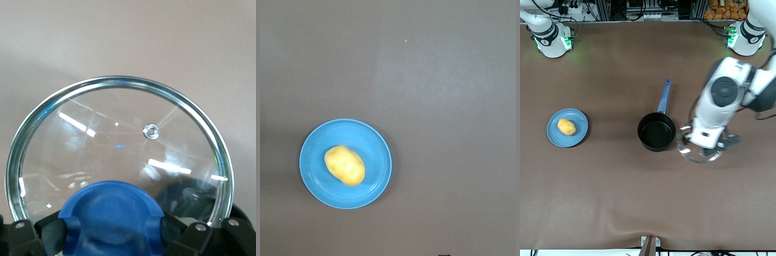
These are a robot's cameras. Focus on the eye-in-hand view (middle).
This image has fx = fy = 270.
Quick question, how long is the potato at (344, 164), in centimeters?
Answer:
9.1 centimeters
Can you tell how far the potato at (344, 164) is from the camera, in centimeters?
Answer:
53.5 centimeters
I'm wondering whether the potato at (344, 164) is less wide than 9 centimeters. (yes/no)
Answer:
yes
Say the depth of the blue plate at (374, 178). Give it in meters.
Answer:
0.582 meters
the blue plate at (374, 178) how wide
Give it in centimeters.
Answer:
19.7 centimeters
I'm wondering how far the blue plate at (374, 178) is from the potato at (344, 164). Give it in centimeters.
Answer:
8.1 centimeters
